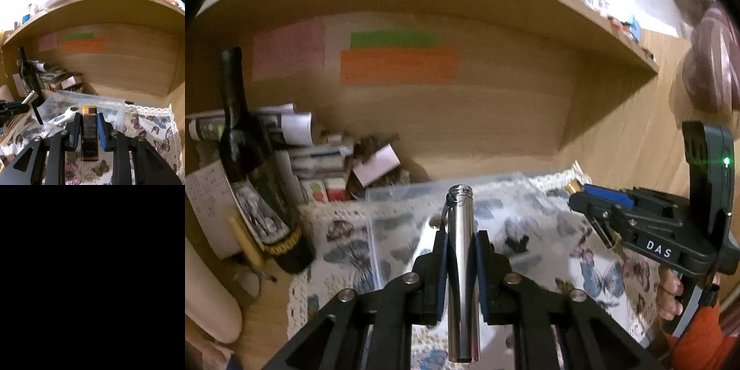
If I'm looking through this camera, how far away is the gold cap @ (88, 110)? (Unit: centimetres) approximately 12.0 cm
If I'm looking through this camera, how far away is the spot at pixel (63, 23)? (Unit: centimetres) approximately 26.2 cm
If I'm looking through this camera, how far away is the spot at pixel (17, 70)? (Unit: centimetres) approximately 34.9 cm
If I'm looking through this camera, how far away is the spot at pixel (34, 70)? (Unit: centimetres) approximately 32.1 cm
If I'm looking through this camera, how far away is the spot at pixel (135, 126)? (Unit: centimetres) approximately 25.8 cm
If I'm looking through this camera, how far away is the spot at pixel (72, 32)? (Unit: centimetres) approximately 31.1 cm
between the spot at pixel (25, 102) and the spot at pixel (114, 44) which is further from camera the spot at pixel (114, 44)
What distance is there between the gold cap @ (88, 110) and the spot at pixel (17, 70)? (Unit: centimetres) approximately 49.6 cm
